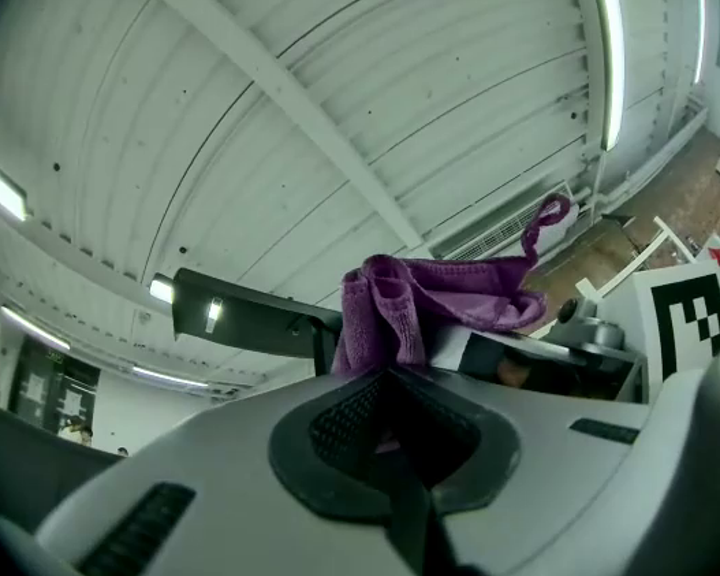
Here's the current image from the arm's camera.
Prompt: is pixel (566,248) closer than 3 meters to the camera
Answer yes or no.
Response: yes

Prompt: how far away is pixel (560,236) from the camera in this shot
Response: around 1.45 meters

Prompt: Can you tell how far pixel (351,378) is from the camera?
Response: around 0.09 meters

Prompt: Need the closer of pixel (495,251) and pixel (433,184) to the camera.
Response: pixel (433,184)

